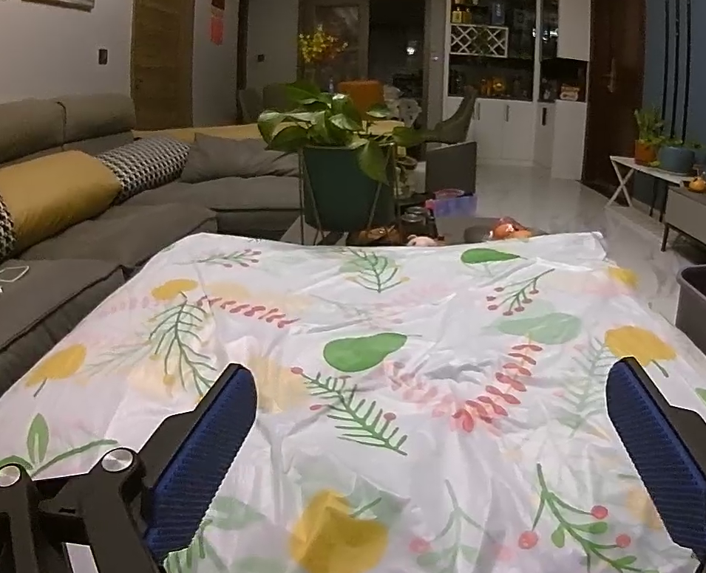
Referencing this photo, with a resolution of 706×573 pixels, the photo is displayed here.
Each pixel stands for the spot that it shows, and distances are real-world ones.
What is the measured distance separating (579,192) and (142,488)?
399.5 cm

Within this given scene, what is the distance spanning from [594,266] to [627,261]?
74.84 inches

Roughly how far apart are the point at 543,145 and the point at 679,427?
481.3cm

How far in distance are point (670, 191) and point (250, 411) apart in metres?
2.530

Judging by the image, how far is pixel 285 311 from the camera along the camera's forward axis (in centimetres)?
39.6

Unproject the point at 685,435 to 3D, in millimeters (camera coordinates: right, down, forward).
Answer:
(64, 32, 68)

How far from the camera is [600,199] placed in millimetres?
3187

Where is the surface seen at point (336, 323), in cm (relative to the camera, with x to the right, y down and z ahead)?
(-1.4, 3.1, 37.9)

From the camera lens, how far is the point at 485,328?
352 mm

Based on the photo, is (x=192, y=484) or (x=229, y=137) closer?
(x=192, y=484)

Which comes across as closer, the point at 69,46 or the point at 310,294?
the point at 310,294

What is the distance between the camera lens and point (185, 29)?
297.7 cm

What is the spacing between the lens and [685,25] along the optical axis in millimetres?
1945

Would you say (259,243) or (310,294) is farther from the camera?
(259,243)

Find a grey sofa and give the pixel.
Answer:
[42, 292]

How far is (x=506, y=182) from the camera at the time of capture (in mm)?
3776

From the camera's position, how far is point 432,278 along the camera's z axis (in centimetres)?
46.4

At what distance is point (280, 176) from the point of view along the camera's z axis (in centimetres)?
204.1

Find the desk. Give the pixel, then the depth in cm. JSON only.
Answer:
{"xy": [437, 367], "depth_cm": 31.3}
